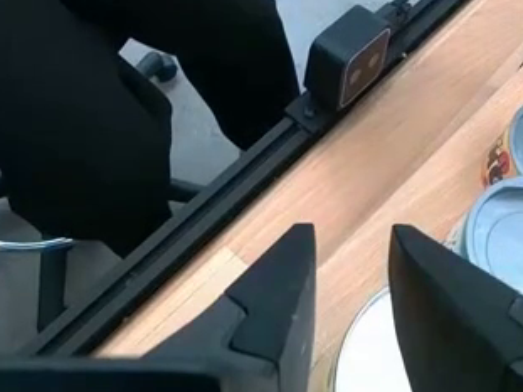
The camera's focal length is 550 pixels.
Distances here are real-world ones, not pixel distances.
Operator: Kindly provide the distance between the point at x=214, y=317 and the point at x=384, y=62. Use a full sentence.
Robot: Taking depth into account, the point at x=214, y=317 and the point at x=384, y=62 are 12.8 in apart.
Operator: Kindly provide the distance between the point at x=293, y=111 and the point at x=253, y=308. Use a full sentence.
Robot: Taking depth into account, the point at x=293, y=111 and the point at x=253, y=308 are 10.8 in apart.
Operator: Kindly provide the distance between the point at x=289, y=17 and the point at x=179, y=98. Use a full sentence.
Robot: Taking depth into account, the point at x=289, y=17 and the point at x=179, y=98 are 15.1 in apart.
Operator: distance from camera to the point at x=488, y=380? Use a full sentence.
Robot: The point at x=488, y=380 sits 2.4 in from the camera.
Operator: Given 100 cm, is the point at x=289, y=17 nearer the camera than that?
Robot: No
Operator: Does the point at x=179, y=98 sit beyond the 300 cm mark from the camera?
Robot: No
